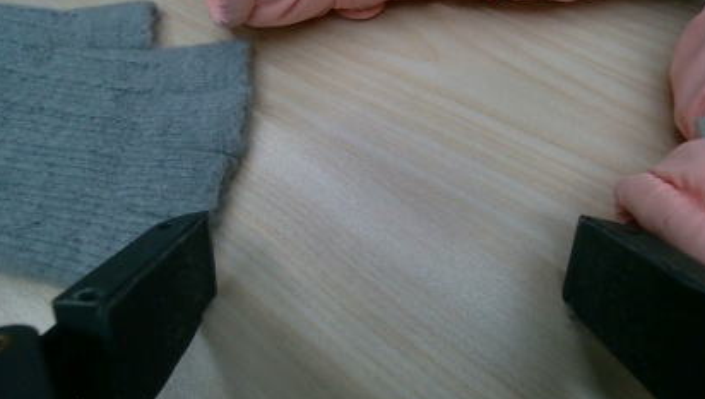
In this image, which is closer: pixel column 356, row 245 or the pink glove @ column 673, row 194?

The pink glove @ column 673, row 194

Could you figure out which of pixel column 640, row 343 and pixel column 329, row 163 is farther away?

Pixel column 329, row 163

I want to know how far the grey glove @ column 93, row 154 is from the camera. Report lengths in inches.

4.7 inches

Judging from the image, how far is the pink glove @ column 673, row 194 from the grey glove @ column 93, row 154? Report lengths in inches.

6.1 inches

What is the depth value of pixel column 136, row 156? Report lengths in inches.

4.7 inches

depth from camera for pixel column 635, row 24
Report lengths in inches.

5.7 inches

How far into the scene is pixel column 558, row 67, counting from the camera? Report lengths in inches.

5.3 inches

